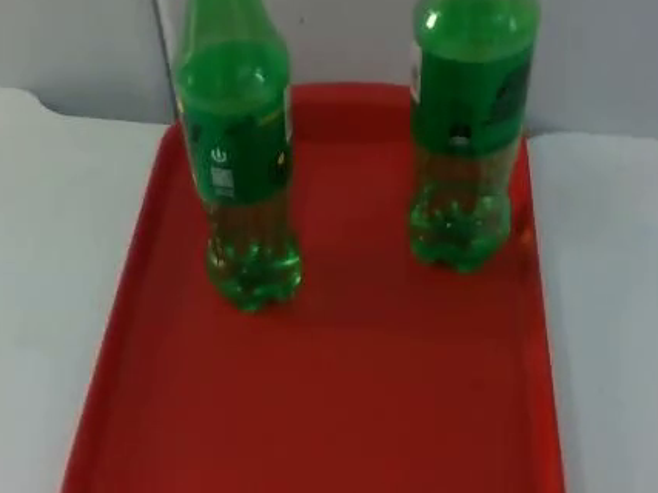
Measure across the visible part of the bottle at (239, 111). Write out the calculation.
Actual span ≈ 5.5 cm
Edge pixels: (180, 115), (289, 109)
Span in the image = √((289 - 180)² + (115 - 109)²) = 109 px
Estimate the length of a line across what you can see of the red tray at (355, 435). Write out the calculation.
Actual span ≈ 25.5 cm
Edge pixels: (105, 336), (546, 336)
Span in the image = 546 - 105 = 441 px
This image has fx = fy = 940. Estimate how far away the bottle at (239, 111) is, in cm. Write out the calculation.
Distance from the camera = focal length × actual span / span in the image = 940 × 5.5 / 109 = 47.4 cm
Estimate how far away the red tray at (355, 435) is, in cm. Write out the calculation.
Distance from the camera = focal length × actual span / span in the image = 940 × 25.5 / 441 = 54.4 cm
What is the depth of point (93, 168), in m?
0.699
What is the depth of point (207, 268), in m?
0.583
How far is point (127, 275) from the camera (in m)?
0.600
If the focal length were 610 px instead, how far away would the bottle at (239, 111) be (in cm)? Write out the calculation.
Distance from the camera = focal length × actual span / span in the image = 610 × 5.5 / 109 = 30.8 cm
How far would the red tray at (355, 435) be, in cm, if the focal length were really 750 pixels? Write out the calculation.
Distance from the camera = focal length × actual span / span in the image = 750 × 25.5 / 441 = 43.4 cm
